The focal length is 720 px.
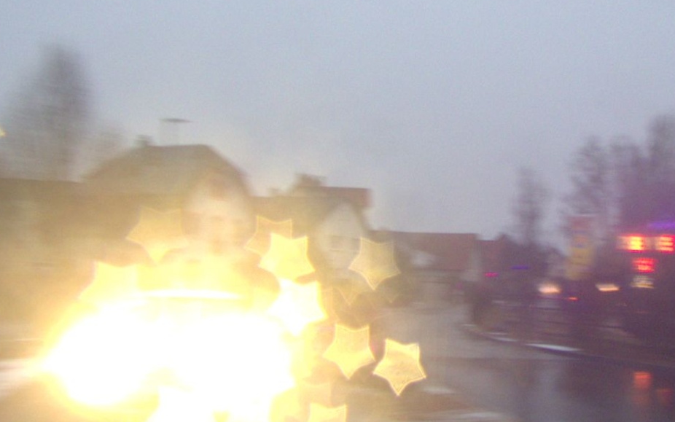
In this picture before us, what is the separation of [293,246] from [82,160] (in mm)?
31901

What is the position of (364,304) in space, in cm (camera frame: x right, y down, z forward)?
(57, 181, 1453)

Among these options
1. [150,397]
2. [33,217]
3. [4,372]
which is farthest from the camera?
[33,217]

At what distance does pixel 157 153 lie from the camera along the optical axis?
170ft

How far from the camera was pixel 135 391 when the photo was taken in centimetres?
726

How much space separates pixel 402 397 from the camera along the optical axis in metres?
8.49

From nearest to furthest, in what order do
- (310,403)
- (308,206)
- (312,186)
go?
(310,403)
(308,206)
(312,186)

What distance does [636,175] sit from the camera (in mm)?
17516

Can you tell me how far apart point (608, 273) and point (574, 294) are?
2854 mm

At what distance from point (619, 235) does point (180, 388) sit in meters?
14.9

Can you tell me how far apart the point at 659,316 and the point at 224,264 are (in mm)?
37252

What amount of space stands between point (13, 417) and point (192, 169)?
4108 centimetres

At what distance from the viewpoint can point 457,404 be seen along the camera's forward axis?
27.3 ft

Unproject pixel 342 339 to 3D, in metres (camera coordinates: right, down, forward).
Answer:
(0.09, 2.11, 12.26)

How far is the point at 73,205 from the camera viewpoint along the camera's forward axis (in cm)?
1873

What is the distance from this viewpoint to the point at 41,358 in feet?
42.2

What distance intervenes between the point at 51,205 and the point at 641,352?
14963mm

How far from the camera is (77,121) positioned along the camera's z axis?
18.0 meters

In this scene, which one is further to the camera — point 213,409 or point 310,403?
point 310,403

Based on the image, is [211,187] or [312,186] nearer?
[211,187]

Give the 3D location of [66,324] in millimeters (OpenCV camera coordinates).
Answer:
(-6616, 2742, 18584)

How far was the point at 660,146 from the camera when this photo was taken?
1753 centimetres

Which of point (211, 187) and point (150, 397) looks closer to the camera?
point (150, 397)
